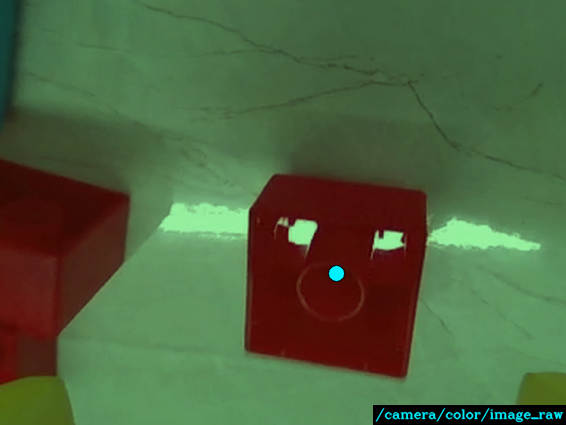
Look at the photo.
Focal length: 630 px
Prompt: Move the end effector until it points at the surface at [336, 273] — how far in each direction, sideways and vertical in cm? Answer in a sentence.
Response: 0.9 centimetres to the right and 0.5 centimetres up should do it.

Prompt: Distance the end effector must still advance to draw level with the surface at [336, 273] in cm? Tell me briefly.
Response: Still 2.6 centimetres.

